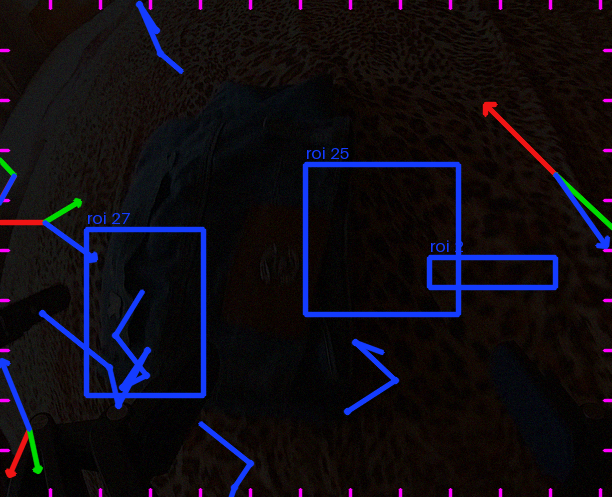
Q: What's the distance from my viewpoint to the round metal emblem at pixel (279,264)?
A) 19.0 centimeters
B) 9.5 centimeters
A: A)
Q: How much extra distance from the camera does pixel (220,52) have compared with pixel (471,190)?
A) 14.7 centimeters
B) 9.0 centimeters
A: A)
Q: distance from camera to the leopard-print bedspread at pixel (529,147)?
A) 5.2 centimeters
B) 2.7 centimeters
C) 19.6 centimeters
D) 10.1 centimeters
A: C)
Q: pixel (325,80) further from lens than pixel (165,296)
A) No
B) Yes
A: B)
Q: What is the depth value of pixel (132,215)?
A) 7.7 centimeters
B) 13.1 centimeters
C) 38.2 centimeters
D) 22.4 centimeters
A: D)
